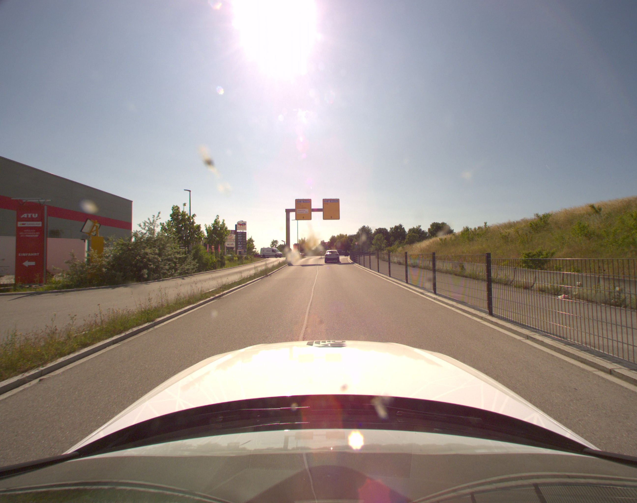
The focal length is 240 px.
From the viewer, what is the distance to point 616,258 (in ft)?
33.3

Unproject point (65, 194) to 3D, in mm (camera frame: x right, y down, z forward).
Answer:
(-25938, -5507, 24065)

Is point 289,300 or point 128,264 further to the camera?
point 128,264

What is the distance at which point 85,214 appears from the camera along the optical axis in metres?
26.2

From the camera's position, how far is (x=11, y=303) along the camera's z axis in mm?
7535

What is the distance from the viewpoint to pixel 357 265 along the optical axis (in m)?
22.4

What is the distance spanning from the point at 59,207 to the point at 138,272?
804 inches

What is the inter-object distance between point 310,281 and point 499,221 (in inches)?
932

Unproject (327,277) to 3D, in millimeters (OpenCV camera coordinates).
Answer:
(281, 1579, 14044)

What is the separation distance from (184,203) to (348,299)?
672 inches

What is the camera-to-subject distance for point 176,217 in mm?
18486

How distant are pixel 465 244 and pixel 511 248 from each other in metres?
7.62

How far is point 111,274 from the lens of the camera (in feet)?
37.2

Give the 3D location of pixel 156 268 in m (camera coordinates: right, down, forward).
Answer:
(-9.58, 1.06, 13.71)

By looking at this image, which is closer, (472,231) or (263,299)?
(263,299)

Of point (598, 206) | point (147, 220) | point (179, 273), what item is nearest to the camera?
point (147, 220)

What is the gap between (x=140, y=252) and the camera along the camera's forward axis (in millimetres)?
12321

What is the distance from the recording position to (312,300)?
7464mm

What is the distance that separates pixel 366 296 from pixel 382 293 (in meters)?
0.71

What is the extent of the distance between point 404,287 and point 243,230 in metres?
30.6

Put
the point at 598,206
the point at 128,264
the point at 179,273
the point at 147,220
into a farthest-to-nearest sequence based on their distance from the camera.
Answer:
the point at 598,206
the point at 179,273
the point at 147,220
the point at 128,264

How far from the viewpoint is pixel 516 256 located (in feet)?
50.3

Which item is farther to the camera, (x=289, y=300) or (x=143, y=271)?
(x=143, y=271)
